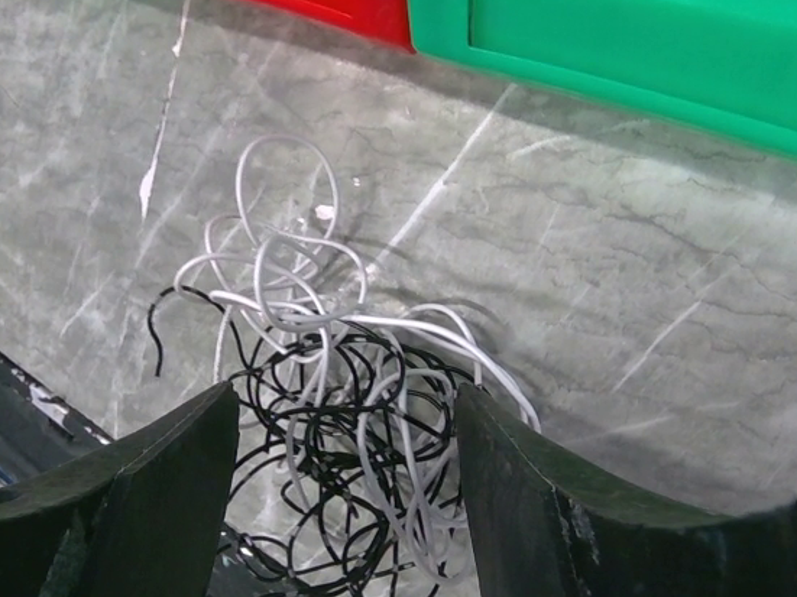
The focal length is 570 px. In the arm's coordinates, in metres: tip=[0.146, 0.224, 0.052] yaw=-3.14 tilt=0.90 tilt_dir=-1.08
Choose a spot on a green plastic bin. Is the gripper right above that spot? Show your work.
Green plastic bin: at (718, 57)
Where the gripper would land: (409, 373)
Error right in the image: about 0.079 m
Error up in the image: about 0.073 m
Image right, in the arm's axes = (cos(yaw), sin(yaw)) = (cos(-3.14), sin(-3.14)) = (-1.000, -0.002)
Image up, in the arm's axes = (-sin(yaw), cos(yaw)) = (0.002, -1.000)
Move = error right * image right + error up * image up = 0.079 * (-1.000, -0.002) + 0.073 * (0.002, -1.000) = (-0.079, -0.073) m
Target = tip + move = (0.146, 0.224) + (-0.079, -0.073) = (0.067, 0.151) m
Length of the move = sqrt((-0.079)^2 + (-0.073)^2) = 0.108 m
Lined up (within 0.02 m)? 0.108 >= 0.02, so no
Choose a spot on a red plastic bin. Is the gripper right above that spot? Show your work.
Red plastic bin: at (371, 9)
Where the gripper would land: (409, 373)
Error right in the image: about 0.006 m, after correcting for the viewing angle (in raw pixels, the point is left of the landing spot)
Error up in the image: about 0.095 m
Image right, in the arm's axes = (cos(yaw), sin(yaw)) = (cos(-3.14), sin(-3.14)) = (-1.000, -0.002)
Image up, in the arm's axes = (-sin(yaw), cos(yaw)) = (0.002, -1.000)
Move = error right * image right + error up * image up = 0.006 * (-1.000, -0.002) + 0.095 * (0.002, -1.000) = (-0.006, -0.095) m
Target = tip + move = (0.146, 0.224) + (-0.006, -0.095) = (0.140, 0.129) m
Length of the move = sqrt((-0.006)^2 + (-0.095)^2) = 0.095 m
Lined up (within 0.02 m)? 0.095 >= 0.02, so no
